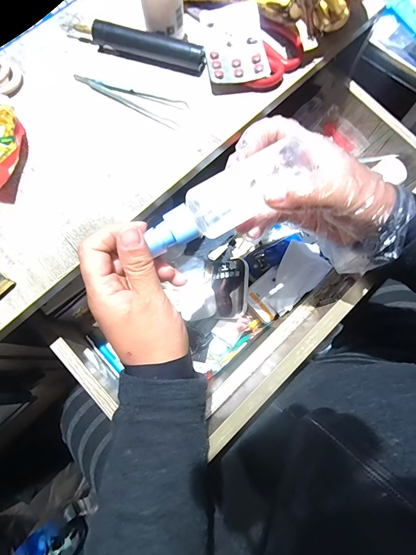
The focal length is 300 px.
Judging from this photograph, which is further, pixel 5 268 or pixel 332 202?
pixel 5 268

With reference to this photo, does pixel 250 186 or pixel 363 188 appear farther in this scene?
pixel 250 186

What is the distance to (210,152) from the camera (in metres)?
0.317

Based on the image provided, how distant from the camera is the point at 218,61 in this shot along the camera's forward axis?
33.0 centimetres

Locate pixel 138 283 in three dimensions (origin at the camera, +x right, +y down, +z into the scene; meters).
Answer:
(-0.049, 0.004, 0.211)

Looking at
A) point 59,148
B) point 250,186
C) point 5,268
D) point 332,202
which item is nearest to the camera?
point 332,202

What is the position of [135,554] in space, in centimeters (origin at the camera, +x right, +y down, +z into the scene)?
(-4.8, 18.2, 19.9)

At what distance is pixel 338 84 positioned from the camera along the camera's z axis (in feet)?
1.468

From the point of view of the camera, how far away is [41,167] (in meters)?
0.308

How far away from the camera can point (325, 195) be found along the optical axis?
20.6cm

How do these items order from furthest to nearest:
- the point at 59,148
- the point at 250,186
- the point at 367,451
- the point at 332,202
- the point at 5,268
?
1. the point at 59,148
2. the point at 5,268
3. the point at 250,186
4. the point at 332,202
5. the point at 367,451

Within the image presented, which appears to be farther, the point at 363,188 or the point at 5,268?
the point at 5,268

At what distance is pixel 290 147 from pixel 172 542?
29.8 cm

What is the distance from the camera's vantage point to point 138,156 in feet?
1.030

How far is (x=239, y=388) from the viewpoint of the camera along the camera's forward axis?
33.9 centimetres

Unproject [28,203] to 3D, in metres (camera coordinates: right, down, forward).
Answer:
(-0.177, -0.073, 0.298)

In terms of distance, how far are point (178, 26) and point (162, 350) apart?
0.350 m

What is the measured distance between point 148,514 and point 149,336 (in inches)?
4.65

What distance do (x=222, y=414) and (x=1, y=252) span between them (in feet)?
0.896

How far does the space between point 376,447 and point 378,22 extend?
1.711ft

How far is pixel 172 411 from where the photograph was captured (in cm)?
20.8

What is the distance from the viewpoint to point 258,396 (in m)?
0.291

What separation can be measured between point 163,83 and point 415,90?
359mm
